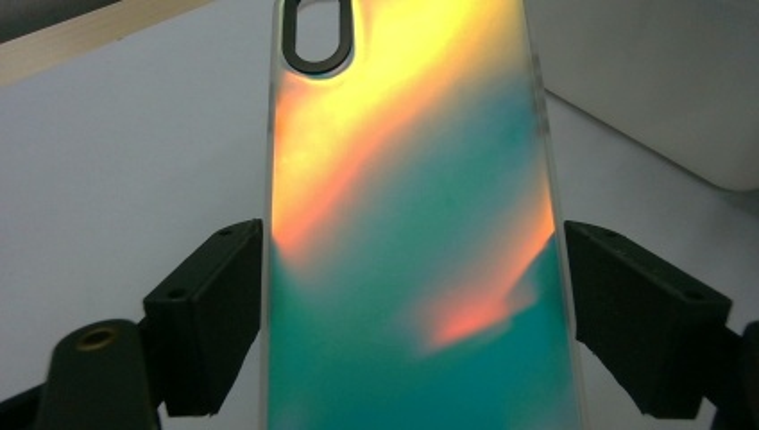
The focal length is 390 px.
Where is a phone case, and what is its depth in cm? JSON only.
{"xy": [417, 334], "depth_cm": 8.0}
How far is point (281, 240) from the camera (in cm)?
8.3
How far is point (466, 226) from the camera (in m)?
0.08
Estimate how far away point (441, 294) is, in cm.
8.1
